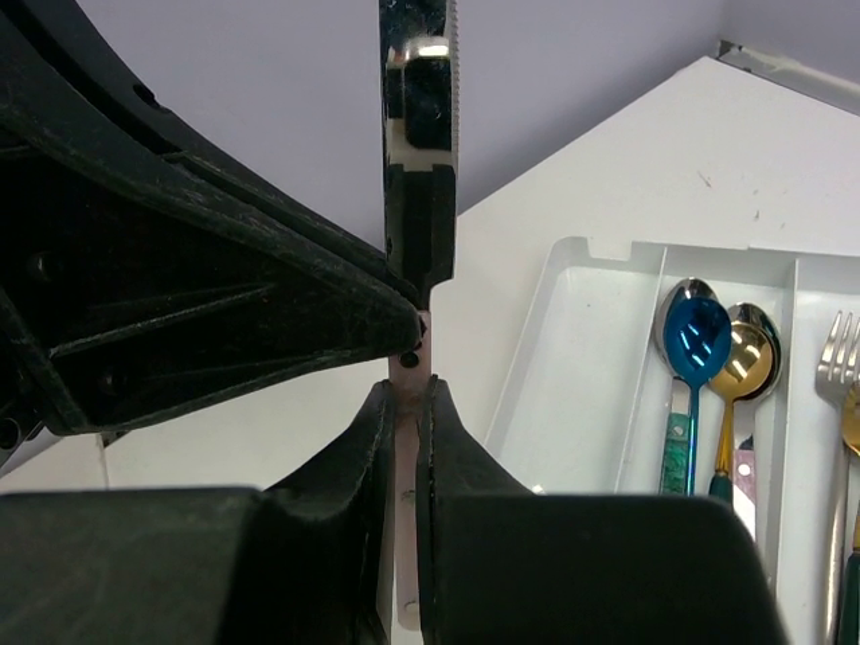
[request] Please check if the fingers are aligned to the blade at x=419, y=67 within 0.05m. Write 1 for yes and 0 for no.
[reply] 0
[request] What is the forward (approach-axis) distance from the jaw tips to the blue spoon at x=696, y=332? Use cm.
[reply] 12.6cm
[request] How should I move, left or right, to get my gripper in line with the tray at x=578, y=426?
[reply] right
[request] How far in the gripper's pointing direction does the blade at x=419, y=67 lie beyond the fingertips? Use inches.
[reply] 1.5in
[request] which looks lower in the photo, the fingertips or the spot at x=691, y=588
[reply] the spot at x=691, y=588
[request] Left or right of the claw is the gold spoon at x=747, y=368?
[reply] right
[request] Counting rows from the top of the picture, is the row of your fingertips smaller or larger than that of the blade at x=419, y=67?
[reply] larger
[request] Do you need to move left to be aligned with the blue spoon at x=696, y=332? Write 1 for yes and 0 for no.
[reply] 0
